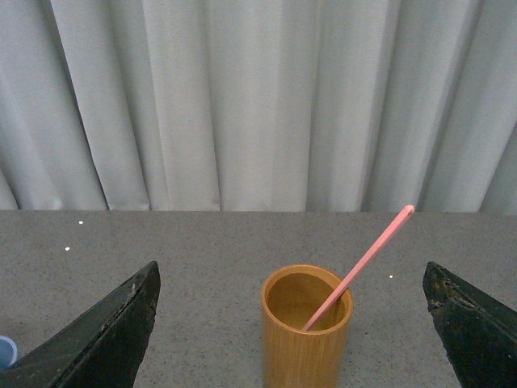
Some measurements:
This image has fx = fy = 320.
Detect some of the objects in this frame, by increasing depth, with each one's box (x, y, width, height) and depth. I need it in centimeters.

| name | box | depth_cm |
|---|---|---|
| orange cup | [261, 264, 92, 124] | 26.7 |
| gray curtain | [0, 0, 517, 214] | 53.4 |

